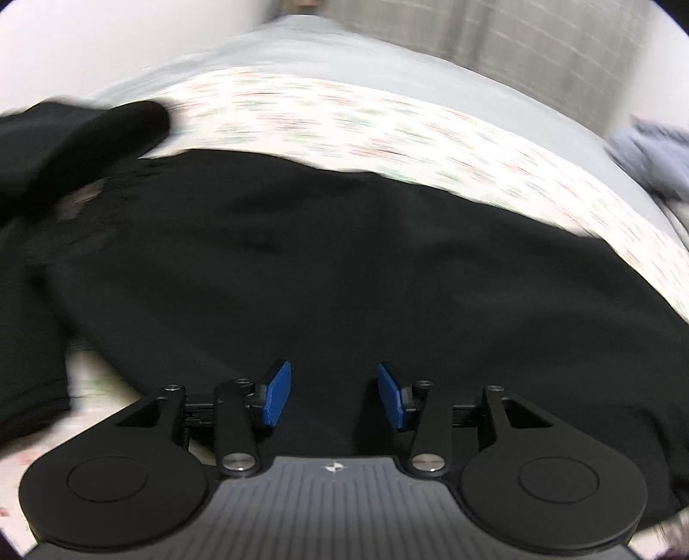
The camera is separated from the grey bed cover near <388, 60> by 66.2 cm.
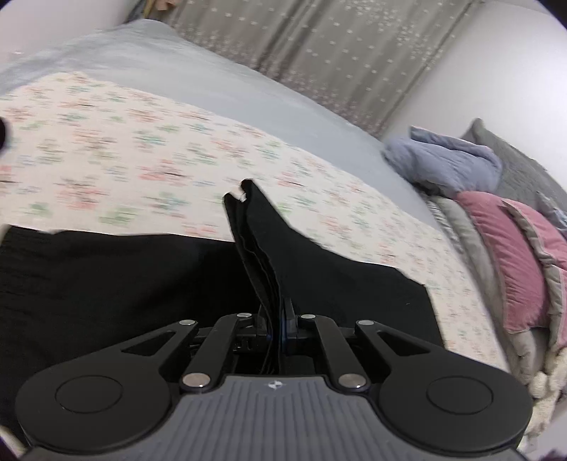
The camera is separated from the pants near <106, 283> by 14.1 cm.
